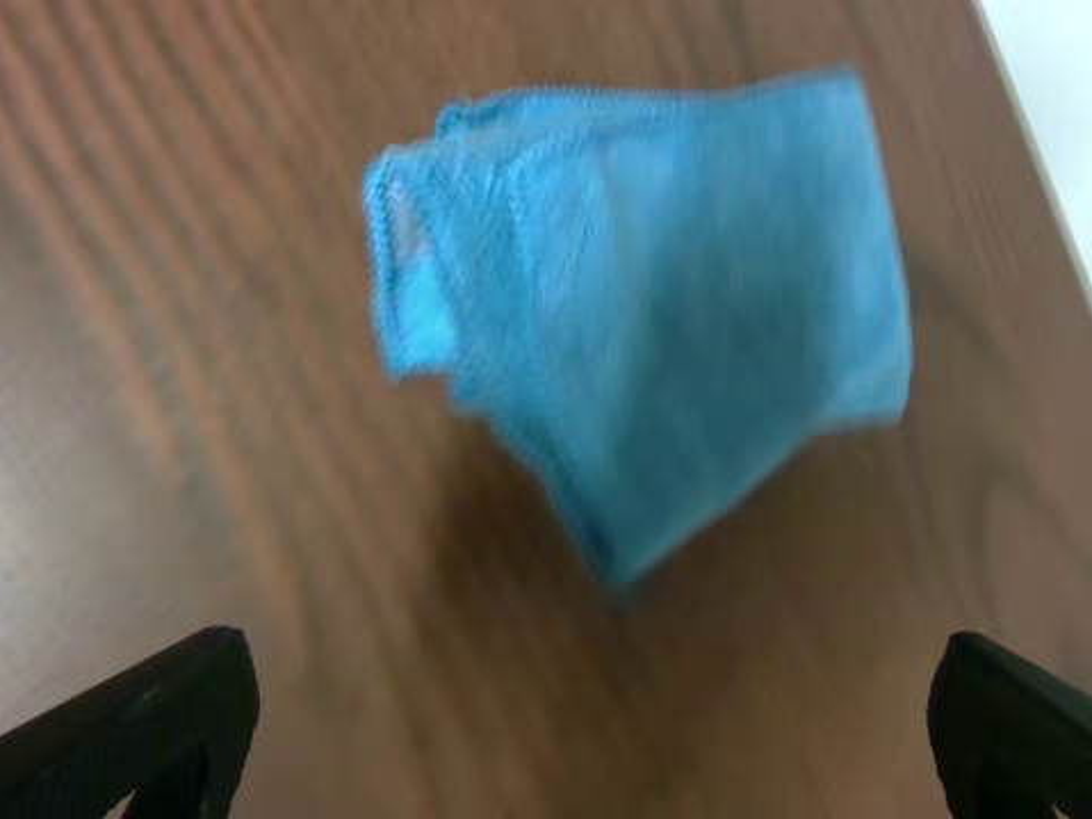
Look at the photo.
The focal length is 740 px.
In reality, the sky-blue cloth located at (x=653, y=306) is 168 mm wide.
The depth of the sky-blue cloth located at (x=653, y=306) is 191 mm.
